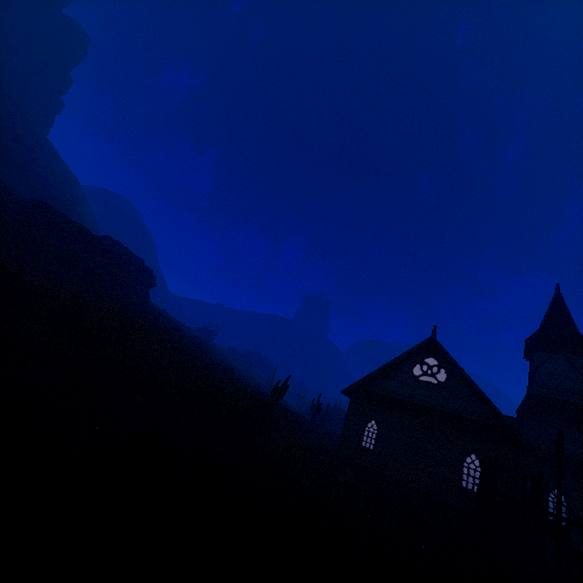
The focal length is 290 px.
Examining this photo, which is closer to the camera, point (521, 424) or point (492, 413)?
point (492, 413)

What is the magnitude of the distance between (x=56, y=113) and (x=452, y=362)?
7788 cm

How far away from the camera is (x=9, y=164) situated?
3950cm

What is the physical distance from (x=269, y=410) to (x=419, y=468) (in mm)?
9916

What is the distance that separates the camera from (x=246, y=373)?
201 feet

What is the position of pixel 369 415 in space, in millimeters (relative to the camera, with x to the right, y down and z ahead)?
(5532, 8831, 20703)

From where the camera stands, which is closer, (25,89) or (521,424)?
(521,424)

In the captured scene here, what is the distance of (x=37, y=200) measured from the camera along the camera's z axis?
31.9m

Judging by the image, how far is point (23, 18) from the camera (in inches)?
2048

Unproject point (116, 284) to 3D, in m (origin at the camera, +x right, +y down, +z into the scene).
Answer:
(-19.91, -0.78, 33.09)

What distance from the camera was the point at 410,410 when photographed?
62.7 feet

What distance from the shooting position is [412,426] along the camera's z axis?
62.1 feet

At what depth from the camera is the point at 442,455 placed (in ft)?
57.0

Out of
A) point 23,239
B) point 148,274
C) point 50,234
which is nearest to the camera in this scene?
point 23,239

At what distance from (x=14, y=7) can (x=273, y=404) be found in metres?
80.3

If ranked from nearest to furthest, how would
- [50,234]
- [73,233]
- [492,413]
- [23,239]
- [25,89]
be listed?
[492,413] → [23,239] → [50,234] → [73,233] → [25,89]

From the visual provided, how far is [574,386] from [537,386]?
2.01 m

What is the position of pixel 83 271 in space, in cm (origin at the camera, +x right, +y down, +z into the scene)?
(-1859, -175, 2603)

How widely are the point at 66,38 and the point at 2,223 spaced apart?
60.1 m

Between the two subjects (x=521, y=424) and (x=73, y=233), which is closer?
(x=521, y=424)

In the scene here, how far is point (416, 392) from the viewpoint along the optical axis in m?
19.8

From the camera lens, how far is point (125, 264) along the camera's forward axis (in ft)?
123

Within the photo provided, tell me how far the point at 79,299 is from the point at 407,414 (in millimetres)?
23976
